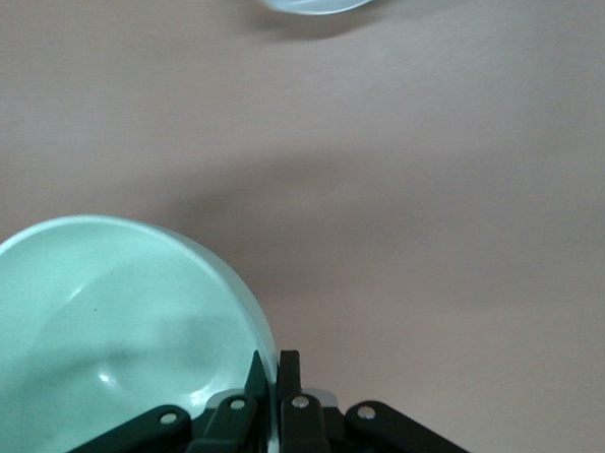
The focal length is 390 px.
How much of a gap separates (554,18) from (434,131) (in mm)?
113

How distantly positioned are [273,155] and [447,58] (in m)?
0.157

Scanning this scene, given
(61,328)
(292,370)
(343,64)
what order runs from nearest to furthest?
(292,370), (61,328), (343,64)

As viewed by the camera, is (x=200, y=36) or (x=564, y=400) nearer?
(x=200, y=36)

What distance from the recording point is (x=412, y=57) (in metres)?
0.303

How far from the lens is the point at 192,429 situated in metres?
0.112

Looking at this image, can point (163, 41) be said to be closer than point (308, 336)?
Yes

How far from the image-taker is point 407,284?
1.160 feet

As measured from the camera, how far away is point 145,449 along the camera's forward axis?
0.098 metres

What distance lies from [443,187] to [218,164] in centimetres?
19.3

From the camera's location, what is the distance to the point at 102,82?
33.3 cm

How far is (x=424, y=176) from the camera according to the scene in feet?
1.075

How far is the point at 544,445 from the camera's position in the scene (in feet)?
1.235

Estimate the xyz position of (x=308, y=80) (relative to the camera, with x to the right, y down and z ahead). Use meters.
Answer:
(0.005, -0.118, 0.317)

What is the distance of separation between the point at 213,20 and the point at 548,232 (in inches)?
12.83

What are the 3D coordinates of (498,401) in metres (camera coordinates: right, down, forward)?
(0.188, 0.168, 0.372)

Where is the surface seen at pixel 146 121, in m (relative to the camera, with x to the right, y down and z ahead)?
(-0.134, -0.091, 0.338)

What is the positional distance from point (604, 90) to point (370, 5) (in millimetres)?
188

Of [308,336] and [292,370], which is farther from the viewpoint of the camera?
[308,336]

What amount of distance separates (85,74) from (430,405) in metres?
0.437

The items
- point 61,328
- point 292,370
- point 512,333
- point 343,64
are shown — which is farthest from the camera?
point 512,333

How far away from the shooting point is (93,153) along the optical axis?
1.151ft

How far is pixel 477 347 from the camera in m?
0.361
